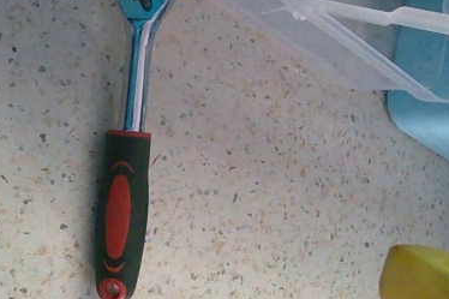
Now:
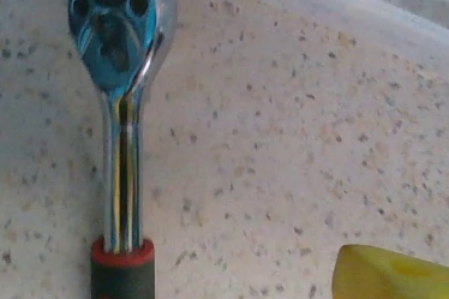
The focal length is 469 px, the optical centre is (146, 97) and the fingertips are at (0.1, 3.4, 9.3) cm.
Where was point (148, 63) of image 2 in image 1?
[163, 7]
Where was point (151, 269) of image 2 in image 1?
[149, 148]
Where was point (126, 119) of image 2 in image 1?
[146, 41]
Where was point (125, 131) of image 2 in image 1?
[143, 50]
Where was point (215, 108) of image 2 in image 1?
[184, 59]
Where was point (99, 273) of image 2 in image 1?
[116, 144]
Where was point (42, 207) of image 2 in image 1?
[71, 103]
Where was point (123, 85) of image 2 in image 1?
[147, 19]
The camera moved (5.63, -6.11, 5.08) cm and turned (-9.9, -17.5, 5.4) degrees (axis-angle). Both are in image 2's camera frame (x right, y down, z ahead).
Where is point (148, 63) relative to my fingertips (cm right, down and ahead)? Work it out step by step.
Same point in image 1: (163, 7)
Lens distortion: small
Corrected for the turn = (163, 7) rotated by (9.9, 17.5, -5.4) degrees = (304, -98)
Shift in y = -98 - 63 = -161 px
Pixels from centre = -98 - 97 = -195 px
Depth = (focal length × move down - pixels from centre × move ahead) / shift = (469 × (-6.11) - (-195) × 5.08) / (-161) = (-2865.59 - (-990.6)) / (-161) = -1874.99 / (-161) = 11.6 cm
Right of the camera = (x - centre x) × depth / focal length = (148 - 146) × 11.6 / 469 = 0.0 cm
Down from the camera = (y - centre y) × depth / focal length = (63 - 97) × 11.6 / 469 = -0.8 cm
From the fingertips = (right, down, depth) - fingertips = (0.0, -0.8, 11.6) - (0.1, 3.4, 9.3) = (-0.1, -4.2, 2.3) cm
If I closed now, would that point be between the fingertips? no
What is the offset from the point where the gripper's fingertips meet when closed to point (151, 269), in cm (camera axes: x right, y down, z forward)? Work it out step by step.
Same point in image 1: (149, 148)
Lens distortion: small
Corrected for the turn = (149, 148) rotated by (9.9, 17.5, -5.4) degrees = (298, 59)
Shift in y = 59 - 269 = -210 px
Pixels from centre = 59 - 97 = -38 px
Depth = (focal length × move down - pixels from centre × move ahead) / shift = (469 × (-6.11) - (-38) × 5.08) / (-210) = (-2865.59 - (-193.04)) / (-210) = -2672.55 / (-210) = 12.7 cm
Right of the camera = (x - centre x) × depth / focal length = (151 - 146) × 12.7 / 469 = 0.1 cm
Down from the camera = (y - centre y) × depth / focal length = (269 - 97) × 12.7 / 469 = 4.7 cm
From the fingertips = (right, down, depth) - fingertips = (0.1, 4.7, 12.7) - (0.1, 3.4, 9.3) = (0.0, 1.3, 3.4) cm
If I closed now, would that point be between the fingertips? no
